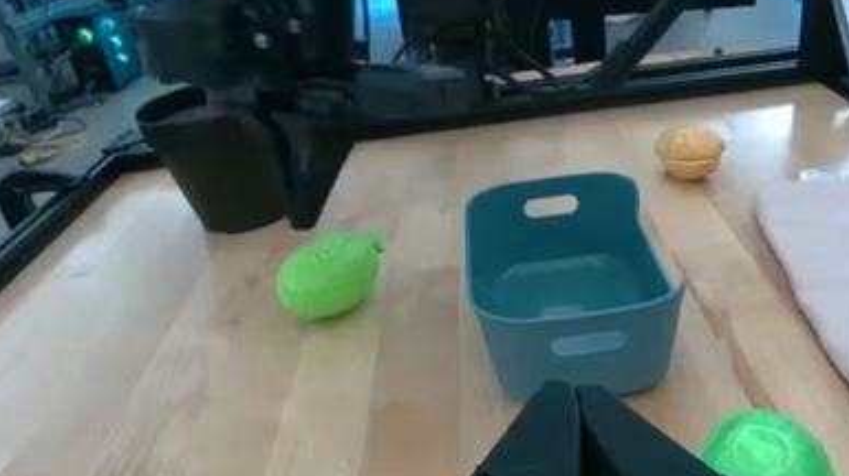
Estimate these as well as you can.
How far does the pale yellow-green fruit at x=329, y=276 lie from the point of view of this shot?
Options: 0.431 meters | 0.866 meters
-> 0.431 meters
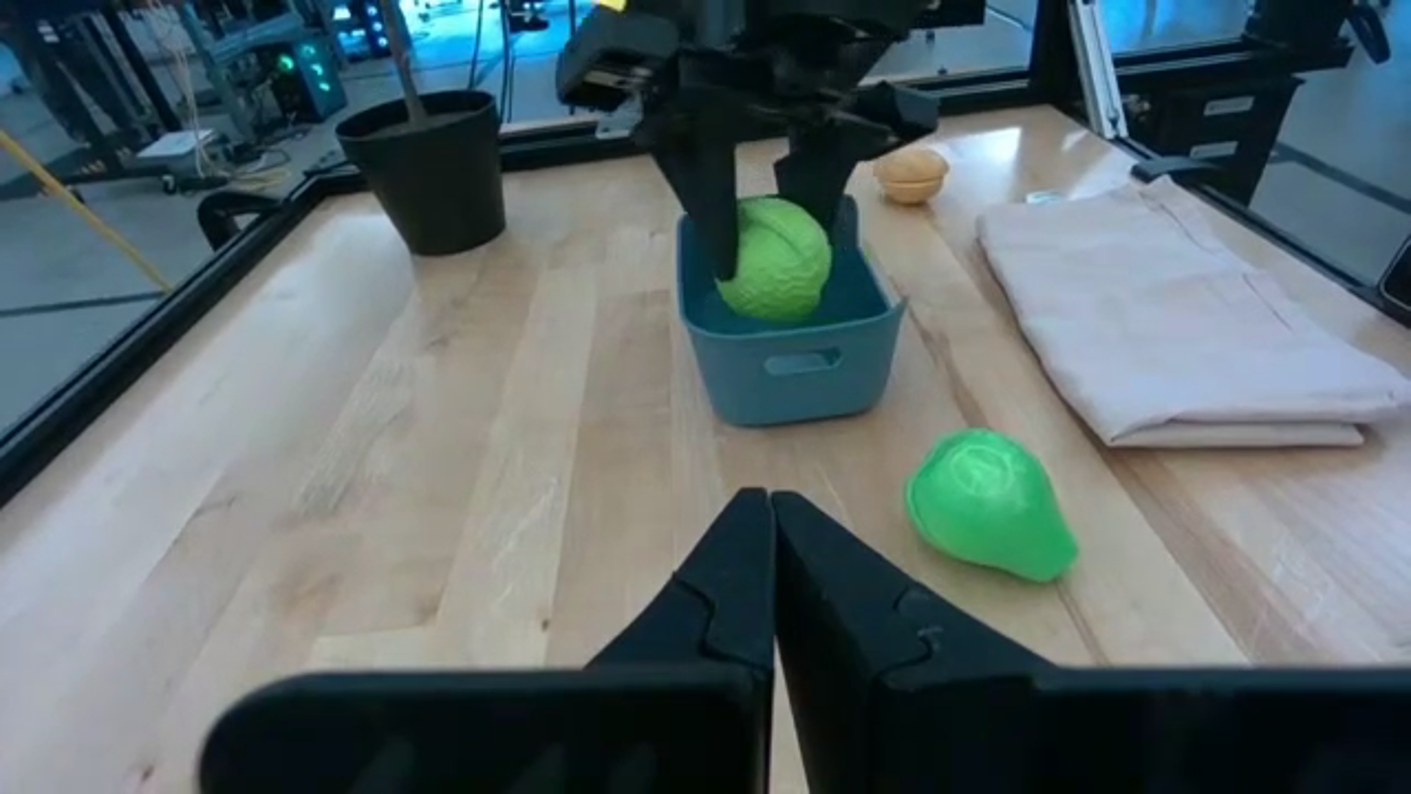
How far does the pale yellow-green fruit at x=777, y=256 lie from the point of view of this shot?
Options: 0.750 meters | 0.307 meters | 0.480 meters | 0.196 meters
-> 0.307 meters
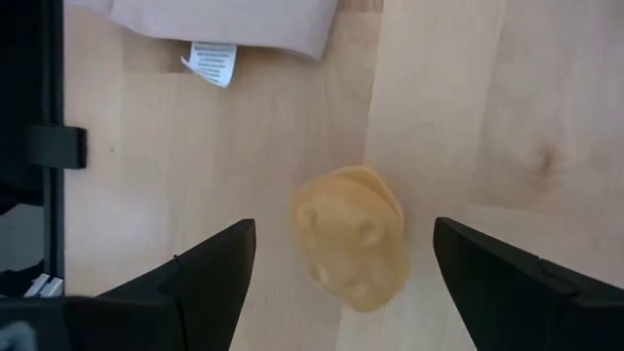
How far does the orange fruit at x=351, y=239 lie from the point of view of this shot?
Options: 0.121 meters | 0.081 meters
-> 0.121 meters
